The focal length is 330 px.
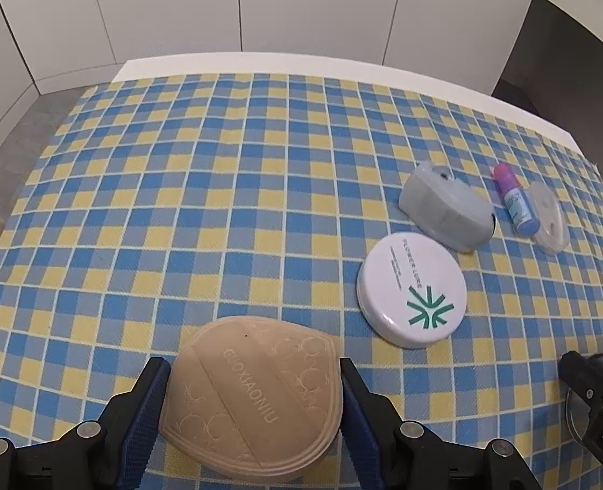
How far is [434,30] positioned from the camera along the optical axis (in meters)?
0.836

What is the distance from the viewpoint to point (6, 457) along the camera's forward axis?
0.041 metres

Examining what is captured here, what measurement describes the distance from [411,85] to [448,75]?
3.054 feet

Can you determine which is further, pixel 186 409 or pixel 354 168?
pixel 354 168

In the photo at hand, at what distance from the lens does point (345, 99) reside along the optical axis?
245 millimetres

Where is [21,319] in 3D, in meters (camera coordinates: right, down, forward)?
(-0.147, 0.036, 0.126)

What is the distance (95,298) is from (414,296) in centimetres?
15.3

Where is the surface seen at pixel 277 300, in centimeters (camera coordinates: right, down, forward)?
(-1.1, 2.6, 15.1)

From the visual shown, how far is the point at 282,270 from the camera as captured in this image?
16.0 centimetres

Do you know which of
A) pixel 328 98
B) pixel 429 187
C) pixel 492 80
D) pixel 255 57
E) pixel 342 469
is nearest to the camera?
pixel 342 469

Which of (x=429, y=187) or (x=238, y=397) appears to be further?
(x=429, y=187)

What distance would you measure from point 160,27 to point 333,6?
54.7 cm

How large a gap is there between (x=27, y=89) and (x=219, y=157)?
1377 mm

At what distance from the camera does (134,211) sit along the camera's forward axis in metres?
0.169

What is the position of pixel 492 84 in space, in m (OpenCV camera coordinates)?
(0.717, -0.596, 0.960)

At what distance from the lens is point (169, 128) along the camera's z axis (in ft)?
0.681

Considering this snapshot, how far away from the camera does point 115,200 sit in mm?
172

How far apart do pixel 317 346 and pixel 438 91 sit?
28.2 centimetres

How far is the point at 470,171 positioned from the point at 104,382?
265 millimetres

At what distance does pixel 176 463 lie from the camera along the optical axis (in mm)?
107

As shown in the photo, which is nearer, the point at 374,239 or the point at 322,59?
the point at 374,239

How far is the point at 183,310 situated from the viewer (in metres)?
0.143

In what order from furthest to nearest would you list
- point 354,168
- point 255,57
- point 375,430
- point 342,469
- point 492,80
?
point 492,80 > point 255,57 > point 354,168 > point 342,469 > point 375,430
